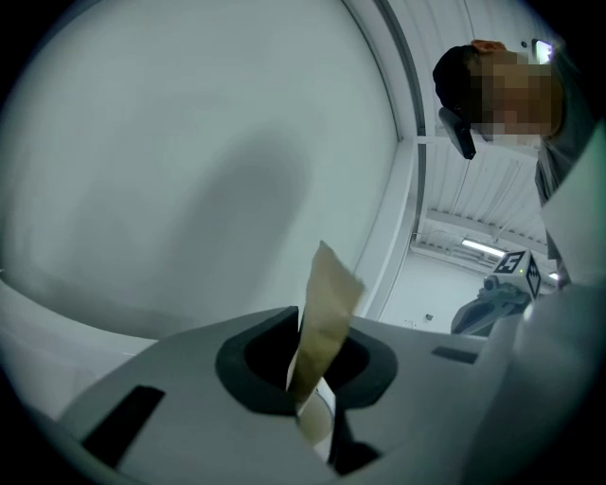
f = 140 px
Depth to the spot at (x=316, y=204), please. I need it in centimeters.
Around 47.9 centimeters.

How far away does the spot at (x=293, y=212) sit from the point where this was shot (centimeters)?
Around 41.2 centimeters.

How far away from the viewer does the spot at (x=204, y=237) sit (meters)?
Around 0.252 meters.

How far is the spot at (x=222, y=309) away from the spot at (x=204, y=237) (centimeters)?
Around 19.5 centimeters.

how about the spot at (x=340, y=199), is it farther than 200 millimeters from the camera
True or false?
True.

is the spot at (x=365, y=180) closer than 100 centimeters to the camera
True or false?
True.

